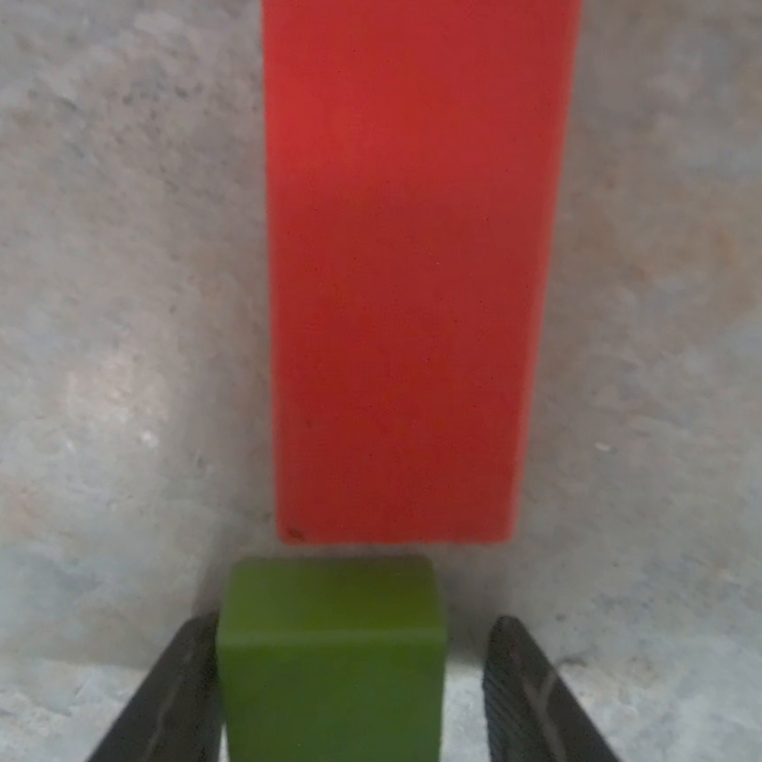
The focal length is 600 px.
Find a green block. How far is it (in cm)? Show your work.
Pixel: (331, 635)
Endpoints: (219, 679), (443, 674)
Size in the image = √((443 - 219)² + (679 - 674)²) = 224 px
Real size ≈ 3.0 cm
Depth = focal length × real size / size in the image = 600 × 3.0 / 224 = 8.0 cm
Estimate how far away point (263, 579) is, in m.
0.09
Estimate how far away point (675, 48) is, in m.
0.07
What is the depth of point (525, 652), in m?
0.08
